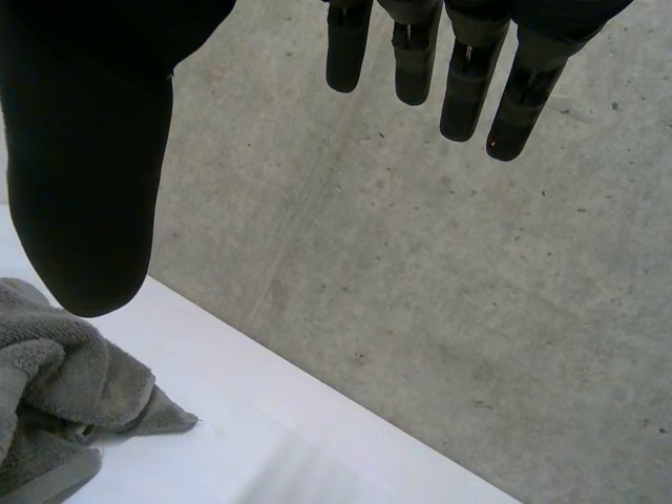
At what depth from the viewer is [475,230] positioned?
2.122 ft

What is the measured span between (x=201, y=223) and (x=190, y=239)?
0.040 metres

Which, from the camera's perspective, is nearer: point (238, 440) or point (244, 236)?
point (238, 440)

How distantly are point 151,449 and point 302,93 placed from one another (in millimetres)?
571

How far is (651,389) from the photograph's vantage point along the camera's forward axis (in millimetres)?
593

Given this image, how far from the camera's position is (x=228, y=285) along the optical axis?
77.2 cm

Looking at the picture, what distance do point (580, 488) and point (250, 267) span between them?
2.098ft

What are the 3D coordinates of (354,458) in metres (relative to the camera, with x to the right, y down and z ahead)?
(0.030, 0.289, 0.567)

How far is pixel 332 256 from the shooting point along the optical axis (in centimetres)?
71.3

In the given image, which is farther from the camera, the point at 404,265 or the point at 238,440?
the point at 404,265

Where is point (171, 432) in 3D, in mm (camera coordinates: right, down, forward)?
(-187, 213, 477)

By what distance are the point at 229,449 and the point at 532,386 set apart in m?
0.459

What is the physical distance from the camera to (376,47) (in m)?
0.670

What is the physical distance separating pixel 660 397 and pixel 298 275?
57.6 centimetres

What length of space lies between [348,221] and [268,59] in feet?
1.043

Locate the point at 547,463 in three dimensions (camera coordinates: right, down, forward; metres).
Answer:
(0.336, 0.335, 0.639)

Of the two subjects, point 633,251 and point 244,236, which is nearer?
point 633,251

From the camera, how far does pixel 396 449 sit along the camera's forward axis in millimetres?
630

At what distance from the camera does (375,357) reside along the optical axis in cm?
70.4

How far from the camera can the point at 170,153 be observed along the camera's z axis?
0.788 metres

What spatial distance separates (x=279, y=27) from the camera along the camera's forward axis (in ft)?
2.338
